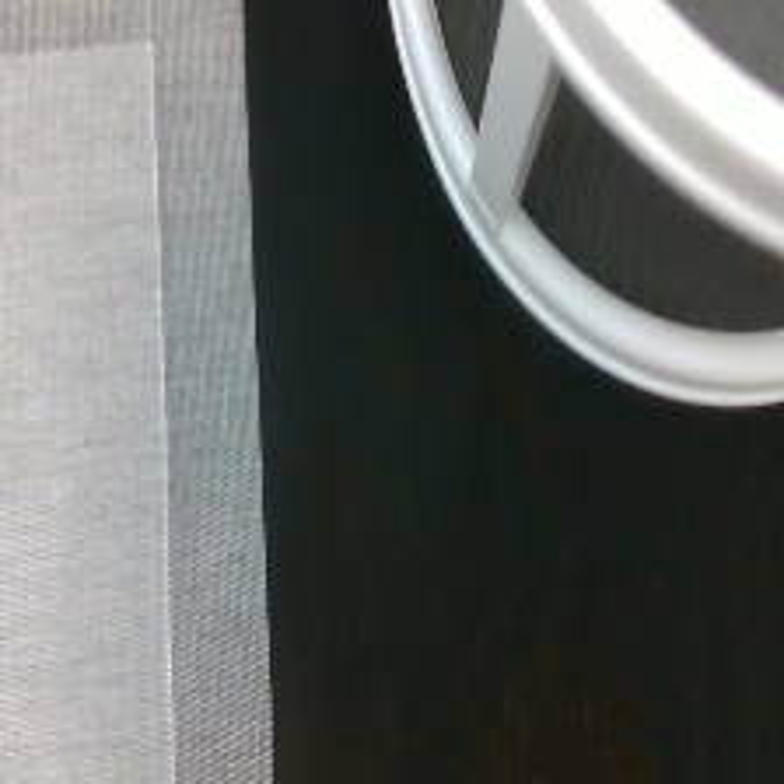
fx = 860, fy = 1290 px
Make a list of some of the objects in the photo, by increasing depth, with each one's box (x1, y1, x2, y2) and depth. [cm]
1. white round plastic rack: [392, 0, 784, 406]; 21.4 cm
2. white woven placemat: [0, 0, 273, 784]; 37.4 cm

